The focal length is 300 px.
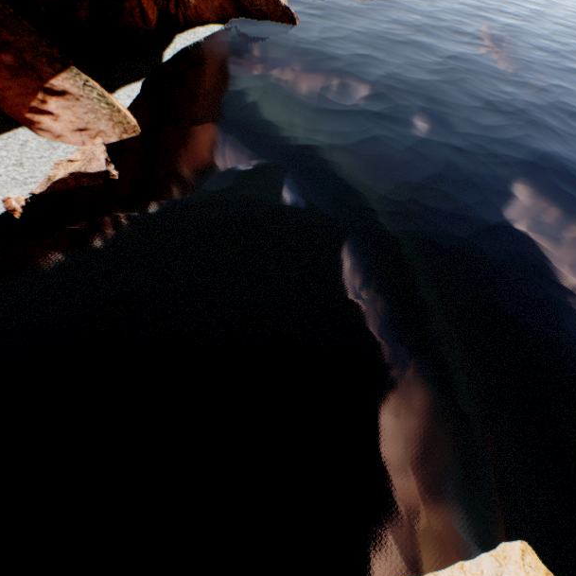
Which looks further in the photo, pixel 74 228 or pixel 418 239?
pixel 418 239

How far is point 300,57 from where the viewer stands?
21.7 metres

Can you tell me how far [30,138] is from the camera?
35.2 ft

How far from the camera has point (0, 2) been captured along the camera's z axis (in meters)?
11.2

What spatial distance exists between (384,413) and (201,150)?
12.1m

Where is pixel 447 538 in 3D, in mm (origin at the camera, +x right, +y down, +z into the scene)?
(3304, 5179, 6351)

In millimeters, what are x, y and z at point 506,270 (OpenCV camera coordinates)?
(8381, -701, 11679)

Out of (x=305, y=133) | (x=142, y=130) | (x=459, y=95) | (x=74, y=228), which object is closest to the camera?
(x=74, y=228)

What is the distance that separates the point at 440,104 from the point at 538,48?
32.3 meters

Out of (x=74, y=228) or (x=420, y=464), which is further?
(x=74, y=228)

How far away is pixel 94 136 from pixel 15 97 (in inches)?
101

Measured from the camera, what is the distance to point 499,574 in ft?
19.6

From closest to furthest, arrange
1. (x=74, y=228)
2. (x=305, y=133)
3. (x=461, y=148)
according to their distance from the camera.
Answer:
(x=74, y=228) < (x=305, y=133) < (x=461, y=148)

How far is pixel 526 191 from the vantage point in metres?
15.7

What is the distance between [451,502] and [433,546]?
975 millimetres

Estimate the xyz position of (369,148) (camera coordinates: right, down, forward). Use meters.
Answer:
(4.18, -7.22, 15.54)

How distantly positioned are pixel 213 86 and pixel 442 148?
1324 cm

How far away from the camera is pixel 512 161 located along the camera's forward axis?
17.5m

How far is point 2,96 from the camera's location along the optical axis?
34.9ft

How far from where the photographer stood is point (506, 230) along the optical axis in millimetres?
13253

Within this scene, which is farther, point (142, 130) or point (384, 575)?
point (142, 130)

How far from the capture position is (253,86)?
17517 mm

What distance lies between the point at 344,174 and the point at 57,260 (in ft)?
37.2
